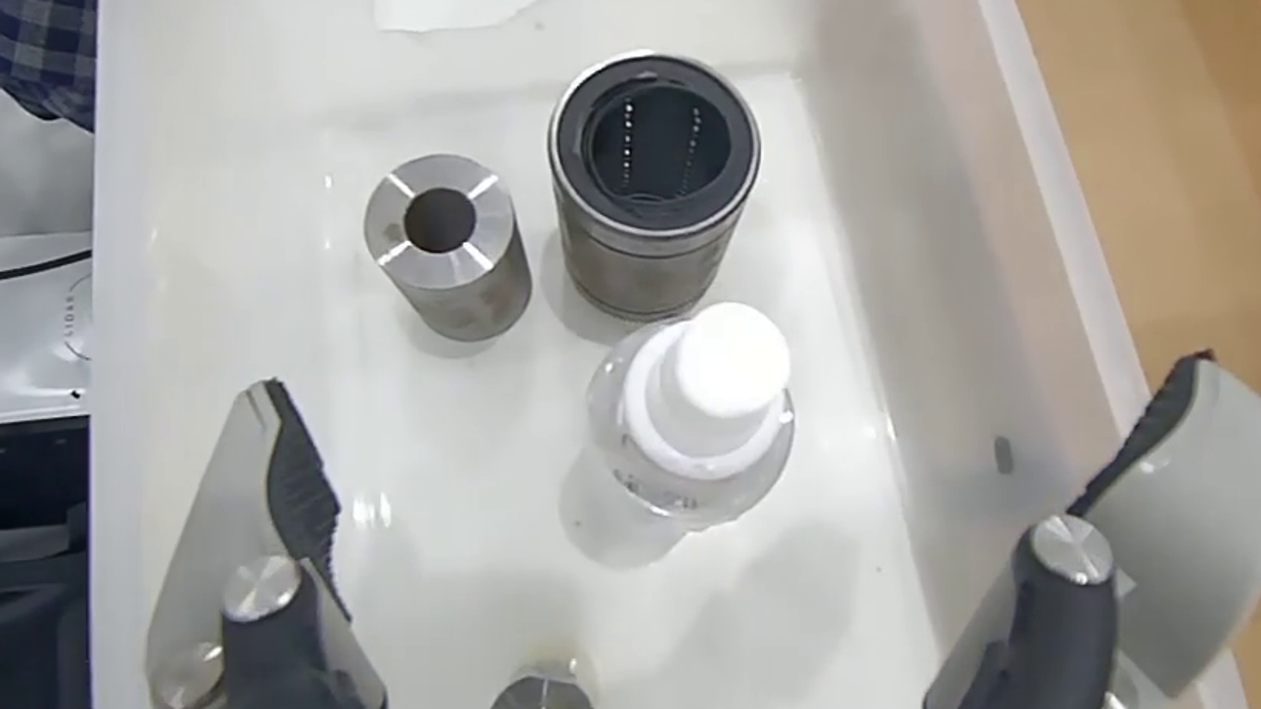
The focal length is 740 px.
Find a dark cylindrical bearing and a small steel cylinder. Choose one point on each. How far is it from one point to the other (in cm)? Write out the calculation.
Dark cylindrical bearing: pixel (652, 146), depth: about 19.9 cm
Small steel cylinder: pixel (441, 226), depth: about 19.5 cm
Gap in the image plane: about 6.0 cm
Depth gap = 19.9 - 19.5 = 0.4 cm
Distance = sqrt(gap in the image plane^2 + depth gap^2) = sqrt(6.0^2 + 0.4^2) = 6.0 cm
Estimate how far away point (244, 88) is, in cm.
21.5
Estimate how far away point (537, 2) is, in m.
0.215
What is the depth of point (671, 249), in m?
0.179
